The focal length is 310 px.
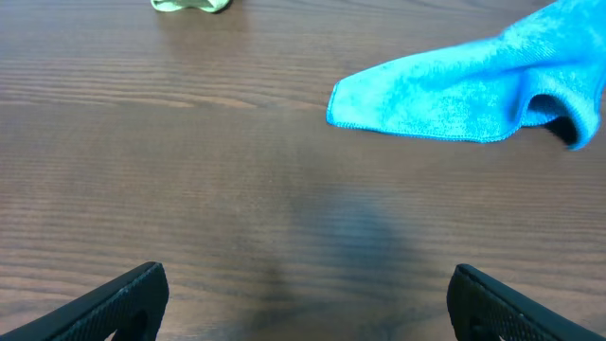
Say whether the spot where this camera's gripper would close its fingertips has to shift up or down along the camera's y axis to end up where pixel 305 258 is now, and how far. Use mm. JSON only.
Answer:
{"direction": "down", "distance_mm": 27}

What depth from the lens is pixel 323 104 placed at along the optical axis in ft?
1.011

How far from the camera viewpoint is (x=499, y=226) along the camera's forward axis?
0.762ft

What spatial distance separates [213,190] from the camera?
9.64 inches

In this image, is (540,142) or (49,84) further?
(49,84)

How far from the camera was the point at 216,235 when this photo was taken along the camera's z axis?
222 millimetres

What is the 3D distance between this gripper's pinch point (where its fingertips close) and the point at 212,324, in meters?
0.124

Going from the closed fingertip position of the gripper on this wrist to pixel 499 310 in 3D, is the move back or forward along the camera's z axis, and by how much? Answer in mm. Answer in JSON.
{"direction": "back", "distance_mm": 24}

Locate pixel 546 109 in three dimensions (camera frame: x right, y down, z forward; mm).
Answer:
(230, -59, 290)

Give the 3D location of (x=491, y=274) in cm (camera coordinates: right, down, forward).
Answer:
(12.9, 7.1, 21.1)

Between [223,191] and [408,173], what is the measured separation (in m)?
0.153

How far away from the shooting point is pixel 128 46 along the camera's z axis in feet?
1.185

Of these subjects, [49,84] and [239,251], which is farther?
[49,84]

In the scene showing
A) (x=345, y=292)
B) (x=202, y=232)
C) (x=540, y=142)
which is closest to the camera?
(x=345, y=292)

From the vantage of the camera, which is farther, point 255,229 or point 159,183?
point 159,183

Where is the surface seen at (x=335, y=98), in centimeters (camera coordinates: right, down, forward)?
(3.0, -7.2, 30.2)

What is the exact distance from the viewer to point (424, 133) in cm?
28.3

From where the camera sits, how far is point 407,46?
37.5 cm

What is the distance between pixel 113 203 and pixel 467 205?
0.277m

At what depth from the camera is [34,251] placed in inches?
8.34

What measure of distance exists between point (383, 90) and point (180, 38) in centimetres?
25.5

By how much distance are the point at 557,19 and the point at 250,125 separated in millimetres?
294

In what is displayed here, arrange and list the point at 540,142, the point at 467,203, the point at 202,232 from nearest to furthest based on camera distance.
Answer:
1. the point at 202,232
2. the point at 467,203
3. the point at 540,142

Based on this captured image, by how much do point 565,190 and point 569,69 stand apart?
11.4 cm

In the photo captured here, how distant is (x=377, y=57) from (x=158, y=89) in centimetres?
24.5

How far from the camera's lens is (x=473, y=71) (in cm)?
28.9

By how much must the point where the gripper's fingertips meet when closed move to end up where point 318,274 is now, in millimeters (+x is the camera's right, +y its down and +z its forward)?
(10, 36, 113)
